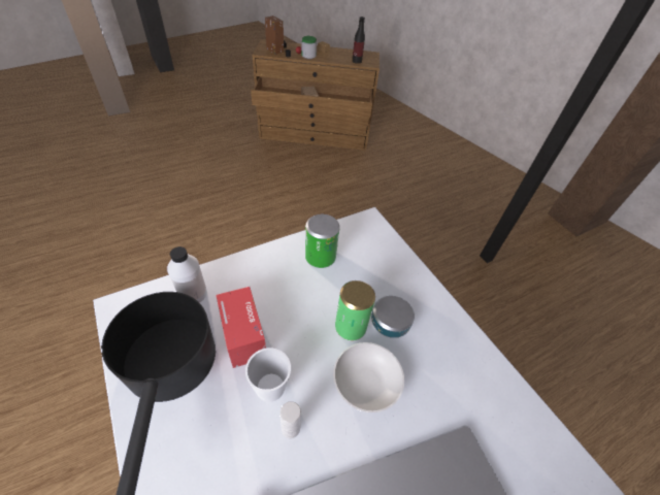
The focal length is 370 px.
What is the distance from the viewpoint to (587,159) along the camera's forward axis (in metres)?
1.947

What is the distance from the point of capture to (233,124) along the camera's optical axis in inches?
105.06

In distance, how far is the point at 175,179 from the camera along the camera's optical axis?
2.223 m

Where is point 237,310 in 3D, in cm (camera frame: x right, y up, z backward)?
(-17.1, -11.8, -69.0)

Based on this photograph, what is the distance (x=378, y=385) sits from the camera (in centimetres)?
69.0

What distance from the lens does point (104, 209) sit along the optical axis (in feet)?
6.623

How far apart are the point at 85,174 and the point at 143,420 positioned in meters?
2.152

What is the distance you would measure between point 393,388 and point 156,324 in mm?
476

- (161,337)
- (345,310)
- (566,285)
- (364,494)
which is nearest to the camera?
(364,494)

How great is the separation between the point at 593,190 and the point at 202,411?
2.170m

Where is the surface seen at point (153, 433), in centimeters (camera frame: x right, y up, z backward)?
(-29.2, -30.7, -61.4)

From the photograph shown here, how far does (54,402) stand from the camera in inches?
53.44

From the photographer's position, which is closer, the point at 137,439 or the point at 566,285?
the point at 137,439

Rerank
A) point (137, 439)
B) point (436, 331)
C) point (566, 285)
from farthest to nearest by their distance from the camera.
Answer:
point (566, 285), point (436, 331), point (137, 439)

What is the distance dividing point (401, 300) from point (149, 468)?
531mm

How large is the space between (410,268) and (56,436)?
1.349m

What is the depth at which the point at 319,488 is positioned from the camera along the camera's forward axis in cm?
56.9

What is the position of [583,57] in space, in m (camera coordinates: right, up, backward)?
(1.352, 1.016, -1.987)

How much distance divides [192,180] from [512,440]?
2.083 metres

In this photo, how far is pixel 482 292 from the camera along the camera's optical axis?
1.825m

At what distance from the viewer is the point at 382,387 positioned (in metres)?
0.688

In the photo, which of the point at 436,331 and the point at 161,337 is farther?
the point at 436,331

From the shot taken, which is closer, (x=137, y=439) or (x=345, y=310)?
(x=137, y=439)
